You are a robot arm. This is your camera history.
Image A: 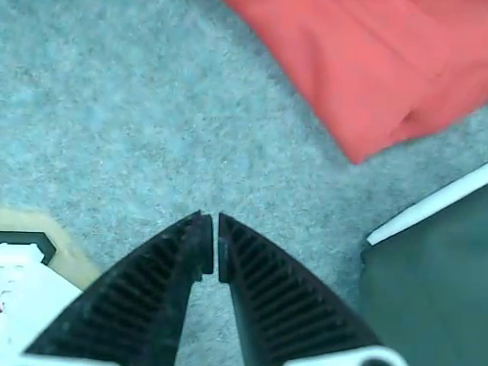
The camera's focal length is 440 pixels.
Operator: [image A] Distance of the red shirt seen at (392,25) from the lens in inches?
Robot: 9.0
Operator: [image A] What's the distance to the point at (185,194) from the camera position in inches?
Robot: 9.9
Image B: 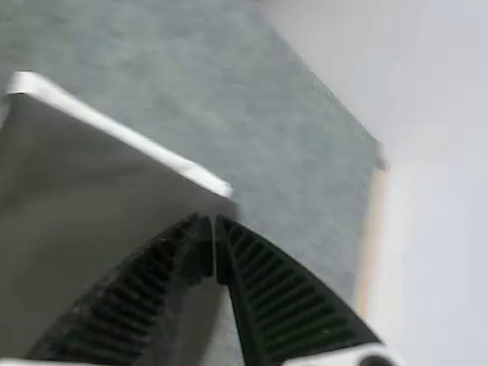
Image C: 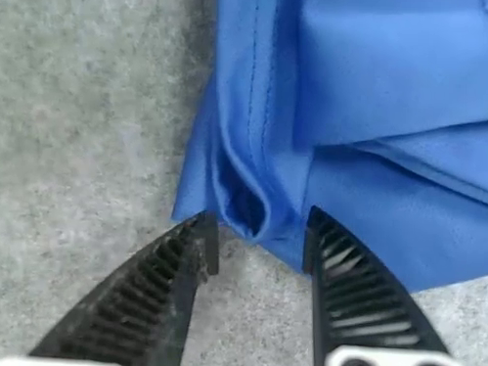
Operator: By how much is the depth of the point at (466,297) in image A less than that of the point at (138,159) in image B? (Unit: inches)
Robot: 2.6
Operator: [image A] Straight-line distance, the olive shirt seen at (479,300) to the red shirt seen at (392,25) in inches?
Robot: 5.9
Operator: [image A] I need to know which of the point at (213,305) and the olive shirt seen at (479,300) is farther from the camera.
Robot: point at (213,305)
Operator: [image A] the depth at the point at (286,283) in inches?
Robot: 4.1
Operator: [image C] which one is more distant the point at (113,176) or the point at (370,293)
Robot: point at (113,176)
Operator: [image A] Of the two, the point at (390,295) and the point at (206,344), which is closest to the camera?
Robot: point at (390,295)
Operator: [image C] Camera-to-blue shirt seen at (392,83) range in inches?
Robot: 4.8
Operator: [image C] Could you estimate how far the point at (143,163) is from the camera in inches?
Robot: 5.5
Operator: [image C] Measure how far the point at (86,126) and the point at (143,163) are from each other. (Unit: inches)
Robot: 0.8
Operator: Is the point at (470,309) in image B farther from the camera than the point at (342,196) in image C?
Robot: yes
